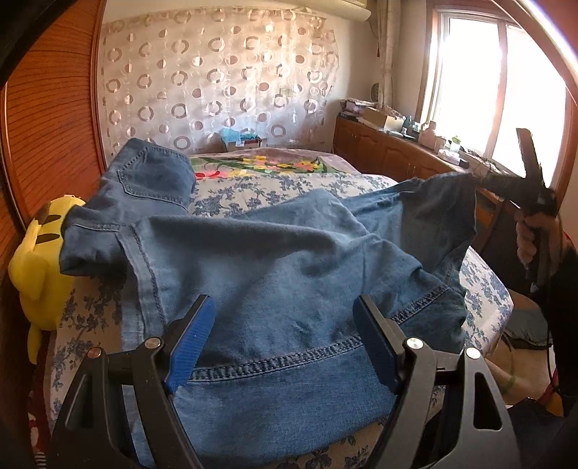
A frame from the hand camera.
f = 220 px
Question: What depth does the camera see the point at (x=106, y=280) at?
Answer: Approximately 0.203 meters

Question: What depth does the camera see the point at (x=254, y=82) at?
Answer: Approximately 1.576 meters

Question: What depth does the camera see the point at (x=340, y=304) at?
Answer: Approximately 0.198 meters

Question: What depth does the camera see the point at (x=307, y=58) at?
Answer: Approximately 1.514 meters

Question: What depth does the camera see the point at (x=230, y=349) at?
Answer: Approximately 0.147 meters

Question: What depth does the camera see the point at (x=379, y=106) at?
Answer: Approximately 1.690 meters

